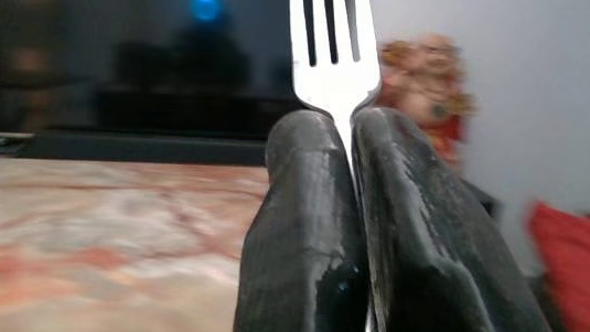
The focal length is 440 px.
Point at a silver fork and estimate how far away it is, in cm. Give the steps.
Pixel: (333, 88)
Edge pixels: (293, 62), (377, 57)
Apparent size = sqrt((377 - 293)^2 + (62 - 57)^2) = 84 px
Actual size: about 2.2 cm
Depth = focal length * actual size / apparent size = 440 * 2.2 / 84 = 11.5 cm
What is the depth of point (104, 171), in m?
0.841
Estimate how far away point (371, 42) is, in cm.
11.8
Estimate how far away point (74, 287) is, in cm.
42.8
